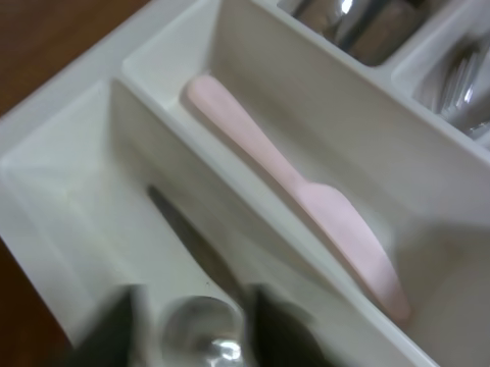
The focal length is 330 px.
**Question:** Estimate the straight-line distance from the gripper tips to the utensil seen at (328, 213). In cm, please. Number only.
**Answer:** 11.0

